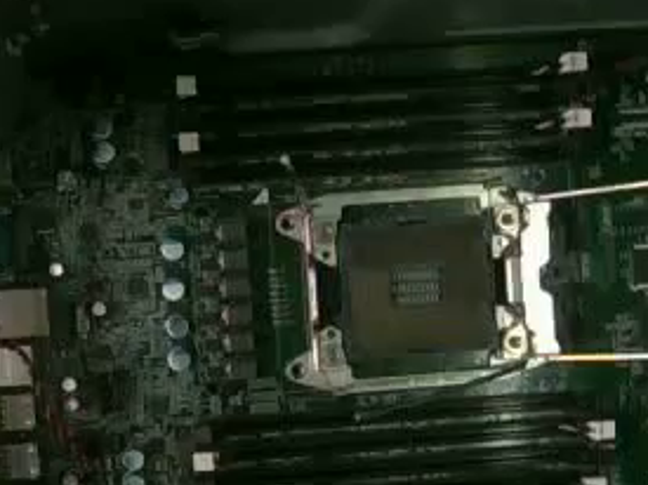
quick q: point (300, 424) under 0.2 meters from the cam? (yes/no) Answer: no
Tell me the distance between point (382, 57) and point (300, 424). Roughly is fine. Answer: 0.14 meters
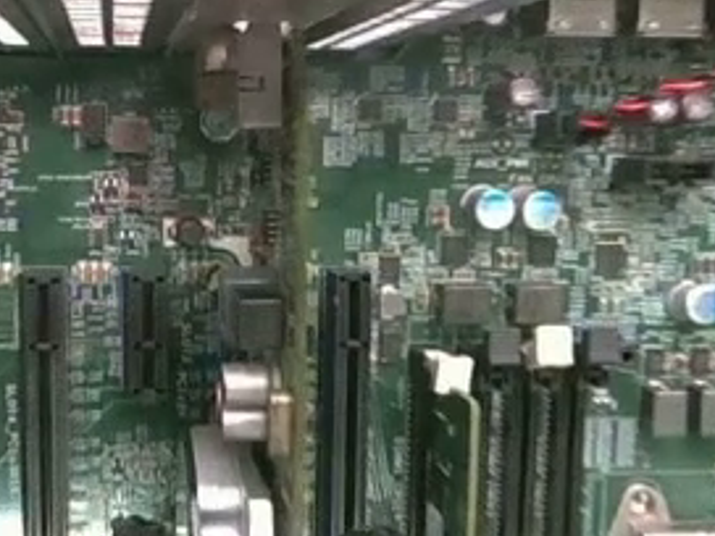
quick q: point (51, 240) under 0.15 meters from the cam? (yes/no) Answer: no
Tell me the distance between point (474, 153) and point (650, 500). Roughly is fine. Answer: 0.09 meters
